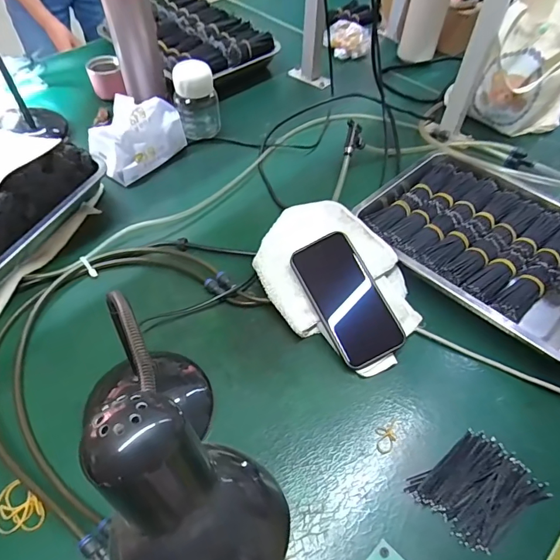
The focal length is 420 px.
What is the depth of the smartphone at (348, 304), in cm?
50.8
